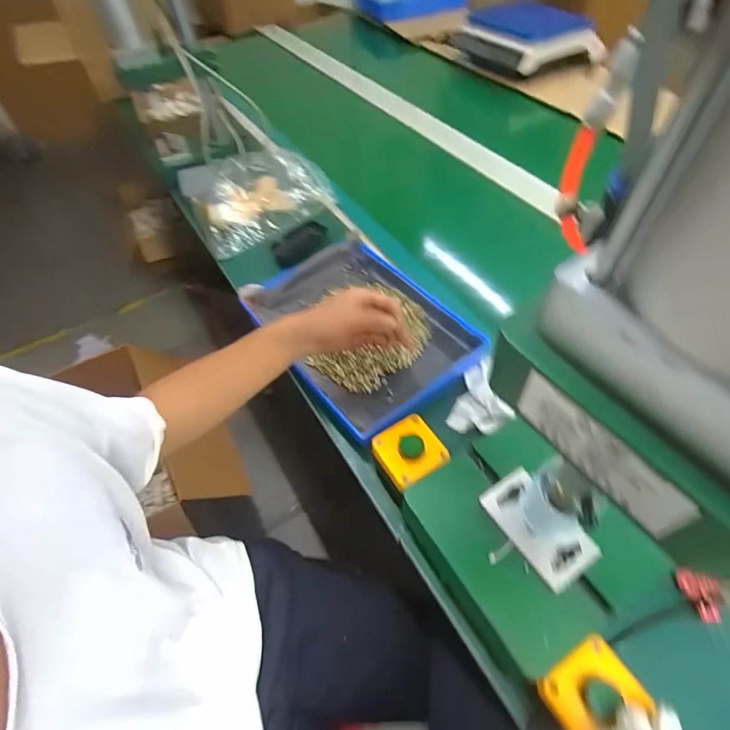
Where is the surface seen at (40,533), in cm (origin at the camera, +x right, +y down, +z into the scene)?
(-19.1, 10.0, 25.0)

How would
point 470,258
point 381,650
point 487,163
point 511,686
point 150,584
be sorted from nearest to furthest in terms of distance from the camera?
point 150,584
point 511,686
point 381,650
point 487,163
point 470,258

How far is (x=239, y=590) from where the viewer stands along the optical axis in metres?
0.537

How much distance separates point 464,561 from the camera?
406mm

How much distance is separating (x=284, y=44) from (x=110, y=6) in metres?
0.950

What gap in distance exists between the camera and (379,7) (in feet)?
4.907

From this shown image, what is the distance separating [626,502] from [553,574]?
246 mm

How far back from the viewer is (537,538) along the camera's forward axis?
39.5cm

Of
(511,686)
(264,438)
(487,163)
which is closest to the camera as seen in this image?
(511,686)

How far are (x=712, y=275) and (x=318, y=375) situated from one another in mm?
513

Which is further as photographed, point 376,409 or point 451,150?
point 451,150

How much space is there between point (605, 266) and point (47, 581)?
332 millimetres

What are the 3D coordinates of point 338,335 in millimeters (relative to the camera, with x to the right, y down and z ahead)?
(-31, -35, 507)

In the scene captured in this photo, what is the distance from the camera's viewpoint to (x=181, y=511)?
35.48 inches

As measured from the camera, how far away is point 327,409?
0.567 meters

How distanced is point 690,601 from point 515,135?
1.389 meters

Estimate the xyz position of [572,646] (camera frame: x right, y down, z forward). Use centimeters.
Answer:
(17.8, 24.2, 36.4)

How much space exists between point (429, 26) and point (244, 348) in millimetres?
1560

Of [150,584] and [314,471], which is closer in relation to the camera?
[150,584]

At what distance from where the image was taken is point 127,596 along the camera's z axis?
12.06 inches

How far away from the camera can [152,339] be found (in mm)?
1767

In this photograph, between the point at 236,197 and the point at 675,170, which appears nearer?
the point at 675,170

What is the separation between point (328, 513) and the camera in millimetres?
1371
